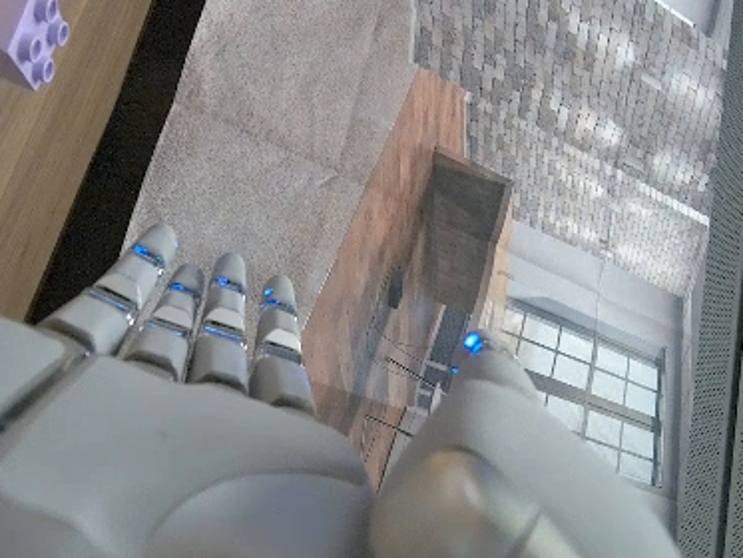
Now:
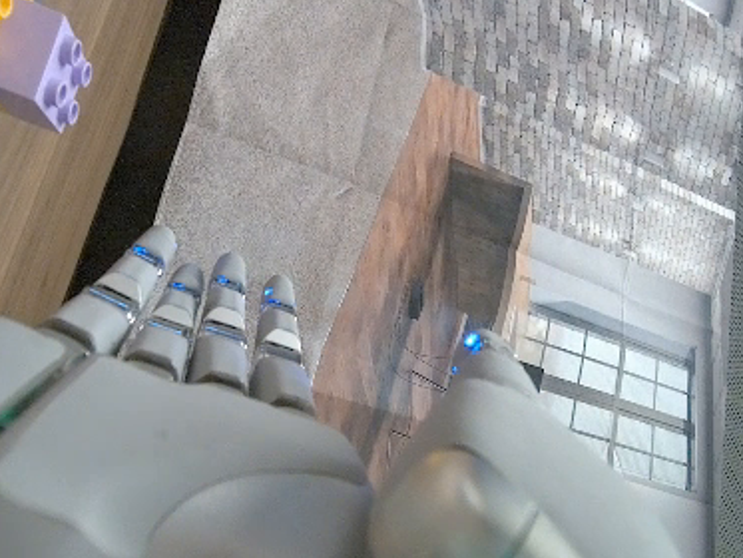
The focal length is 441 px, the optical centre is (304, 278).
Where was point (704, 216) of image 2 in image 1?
[679, 220]
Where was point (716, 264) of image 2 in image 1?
[689, 267]
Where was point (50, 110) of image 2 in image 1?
[25, 65]
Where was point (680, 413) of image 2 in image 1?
[648, 410]
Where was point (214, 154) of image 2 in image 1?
[200, 136]
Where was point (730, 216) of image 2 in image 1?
[705, 222]
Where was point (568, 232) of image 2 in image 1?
[547, 229]
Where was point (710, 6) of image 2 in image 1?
[693, 16]
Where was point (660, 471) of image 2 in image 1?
[627, 466]
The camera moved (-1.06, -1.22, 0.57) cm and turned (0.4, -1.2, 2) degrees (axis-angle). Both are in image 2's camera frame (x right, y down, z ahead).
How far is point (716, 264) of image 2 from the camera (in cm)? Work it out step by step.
Same point in image 1: (689, 267)
Lens distortion: small
With the camera's turn undone = (689, 267) rotated by (-0.4, 1.2, -2) degrees = (705, 256)
Parallax in x = 705 − 716 = -11 px
Pixels from centre = 705 − 304 = 401 px
Depth = (focal length × move right − pixels from centre × move ahead) ÷ parallax = (441 × (-1.06) − 401 × 0.57) ÷ (-11) = (-467.46 − 228.57) ÷ (-11) = -696.03 ÷ (-11) = 63.3 cm
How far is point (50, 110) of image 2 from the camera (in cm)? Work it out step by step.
Same point in image 1: (25, 65)
Lens distortion: small, but non-square pixels can throw off triangulation
Depth ≈ 16.9 cm
